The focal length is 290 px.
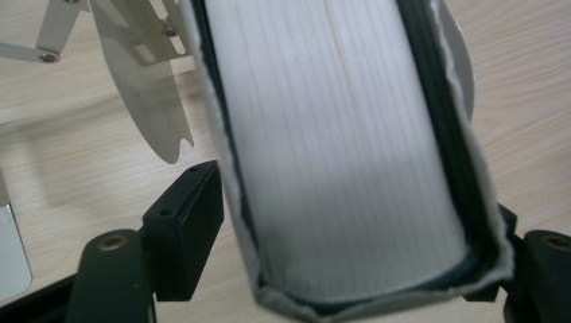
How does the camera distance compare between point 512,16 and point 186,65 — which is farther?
point 512,16

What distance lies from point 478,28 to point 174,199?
0.36m

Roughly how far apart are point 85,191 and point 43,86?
9.6 cm

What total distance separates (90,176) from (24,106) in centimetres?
8.0

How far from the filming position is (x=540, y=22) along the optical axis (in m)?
0.32

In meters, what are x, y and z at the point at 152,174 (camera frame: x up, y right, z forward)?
(-0.010, -0.110, 0.242)

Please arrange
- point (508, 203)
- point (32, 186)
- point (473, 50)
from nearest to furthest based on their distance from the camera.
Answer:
1. point (32, 186)
2. point (508, 203)
3. point (473, 50)

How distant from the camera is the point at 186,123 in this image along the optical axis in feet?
0.82

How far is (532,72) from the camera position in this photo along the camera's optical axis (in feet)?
1.00

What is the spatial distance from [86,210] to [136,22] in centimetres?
15.4

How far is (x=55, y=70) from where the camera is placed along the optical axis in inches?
9.66

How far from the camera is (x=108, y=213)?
0.23 meters

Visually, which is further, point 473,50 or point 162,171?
point 473,50

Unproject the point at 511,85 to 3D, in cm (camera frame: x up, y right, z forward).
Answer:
(7.9, 23.2, 29.9)

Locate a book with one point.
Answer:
(344,155)

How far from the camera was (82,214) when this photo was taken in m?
0.23

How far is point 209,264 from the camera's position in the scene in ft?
0.78

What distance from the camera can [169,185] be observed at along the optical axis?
242 mm
